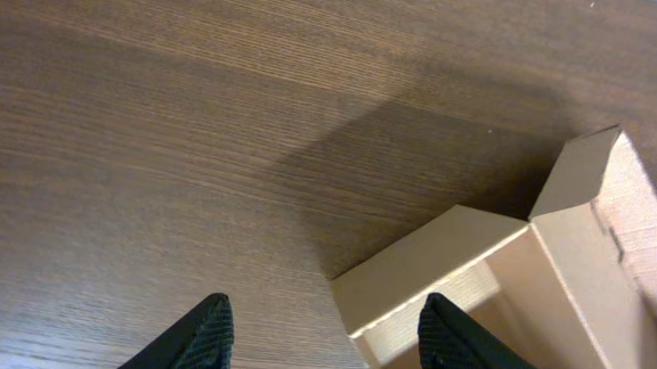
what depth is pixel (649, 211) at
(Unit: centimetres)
Somewhere near 29.4 centimetres.
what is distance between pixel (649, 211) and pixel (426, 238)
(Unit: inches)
That's roughly 7.2 inches.
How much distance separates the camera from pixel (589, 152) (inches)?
Depth: 10.9 inches.
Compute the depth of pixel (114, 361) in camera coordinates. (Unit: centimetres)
About 31.2 centimetres.
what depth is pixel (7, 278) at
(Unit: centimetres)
About 30.2 centimetres.
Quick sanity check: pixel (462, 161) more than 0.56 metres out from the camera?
no
